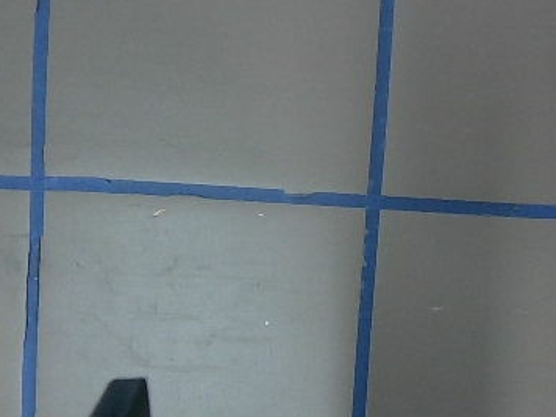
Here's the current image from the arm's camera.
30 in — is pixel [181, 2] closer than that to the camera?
Yes
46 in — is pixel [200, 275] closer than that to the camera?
Yes
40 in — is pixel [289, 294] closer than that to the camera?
Yes
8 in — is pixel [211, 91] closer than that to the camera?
No
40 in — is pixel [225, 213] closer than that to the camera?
Yes
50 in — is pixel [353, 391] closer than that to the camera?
Yes
